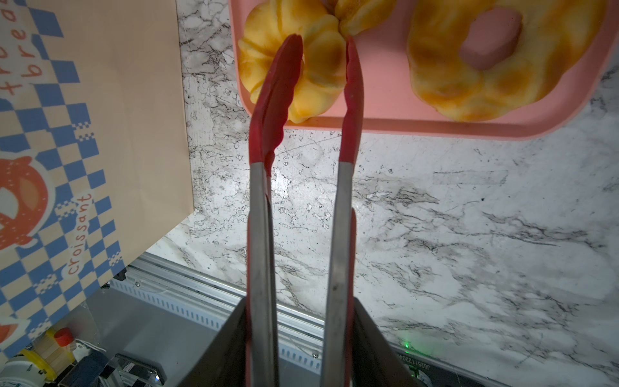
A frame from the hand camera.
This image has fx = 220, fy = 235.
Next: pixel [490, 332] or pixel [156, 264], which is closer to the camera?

Pixel [490, 332]

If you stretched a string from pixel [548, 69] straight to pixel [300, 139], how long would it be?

18.3 centimetres

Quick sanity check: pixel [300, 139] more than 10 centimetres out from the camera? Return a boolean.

True

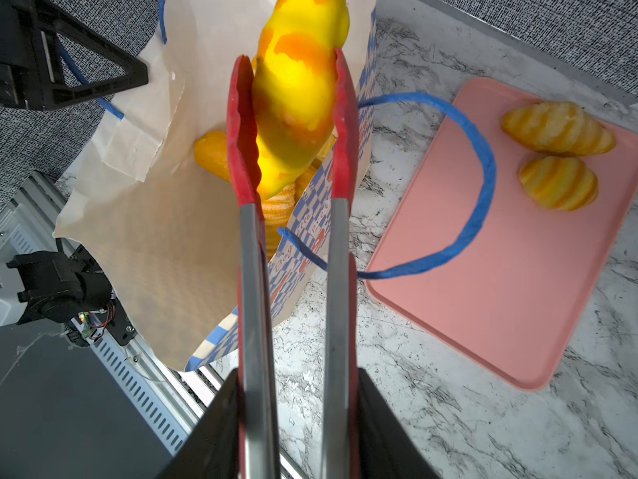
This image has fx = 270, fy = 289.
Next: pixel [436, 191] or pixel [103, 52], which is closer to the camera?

Pixel [103, 52]

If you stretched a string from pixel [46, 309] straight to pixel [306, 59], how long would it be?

45.0 centimetres

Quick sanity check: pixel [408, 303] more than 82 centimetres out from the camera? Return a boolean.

False

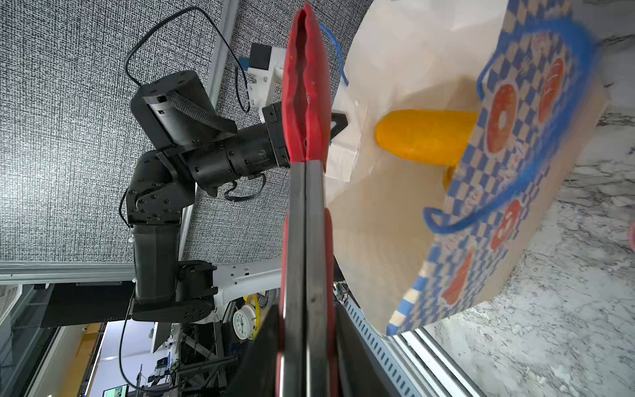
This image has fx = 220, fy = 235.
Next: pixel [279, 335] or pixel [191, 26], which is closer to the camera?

Pixel [279, 335]

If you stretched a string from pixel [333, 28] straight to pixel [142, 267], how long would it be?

73.2 centimetres

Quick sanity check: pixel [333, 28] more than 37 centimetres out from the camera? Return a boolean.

True

